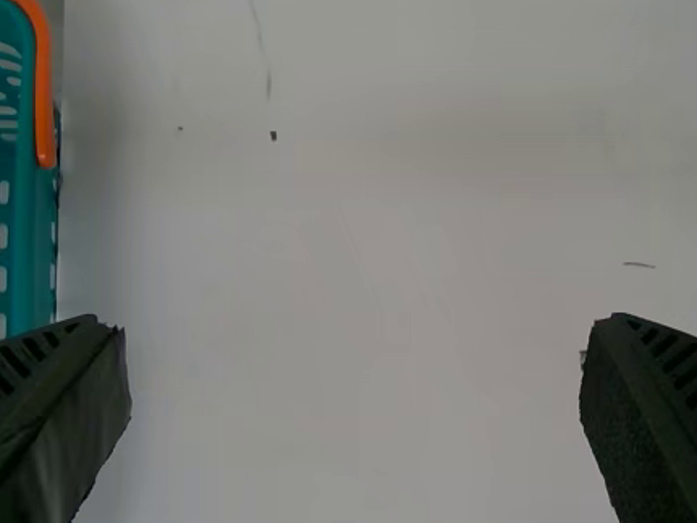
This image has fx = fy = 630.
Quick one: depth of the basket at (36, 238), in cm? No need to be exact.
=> 33 centimetres
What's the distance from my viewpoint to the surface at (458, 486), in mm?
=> 369 millimetres
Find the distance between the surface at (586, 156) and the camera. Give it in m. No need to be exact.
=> 0.43 metres
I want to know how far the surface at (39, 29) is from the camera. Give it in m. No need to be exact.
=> 0.35 metres
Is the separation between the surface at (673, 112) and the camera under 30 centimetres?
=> No
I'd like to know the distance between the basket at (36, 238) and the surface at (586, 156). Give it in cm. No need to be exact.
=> 34 centimetres
